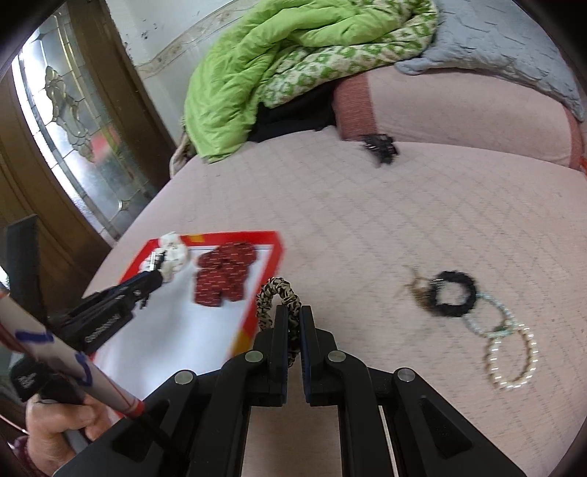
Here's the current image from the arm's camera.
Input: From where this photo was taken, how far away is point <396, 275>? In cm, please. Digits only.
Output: 21.4
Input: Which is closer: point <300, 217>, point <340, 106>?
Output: point <300, 217>
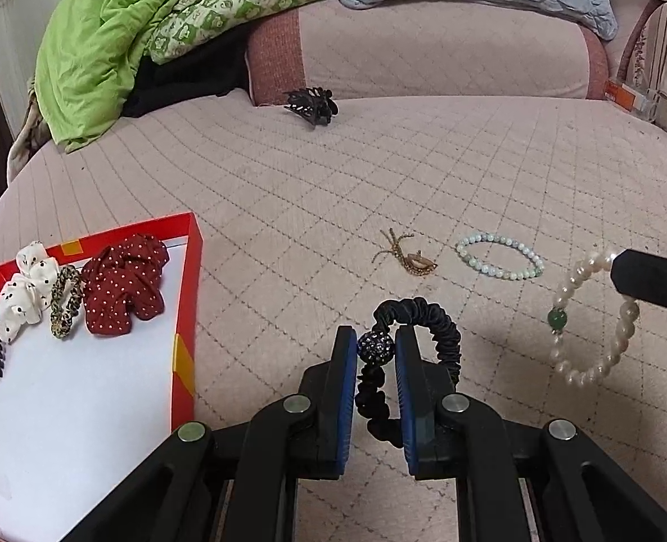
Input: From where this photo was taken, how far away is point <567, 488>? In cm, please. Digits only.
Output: 4.6
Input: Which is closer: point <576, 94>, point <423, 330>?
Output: point <423, 330>
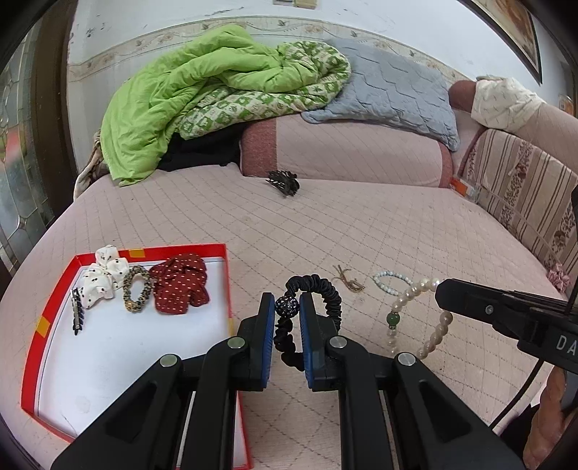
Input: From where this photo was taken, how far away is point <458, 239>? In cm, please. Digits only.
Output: 40.7
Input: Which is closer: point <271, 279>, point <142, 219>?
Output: point <271, 279>
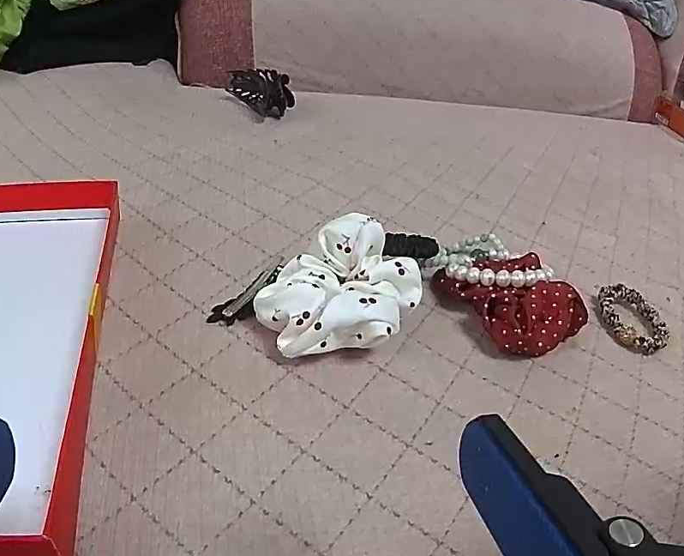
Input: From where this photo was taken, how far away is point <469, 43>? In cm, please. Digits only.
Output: 68.6
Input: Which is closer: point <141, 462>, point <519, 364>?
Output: point <141, 462>
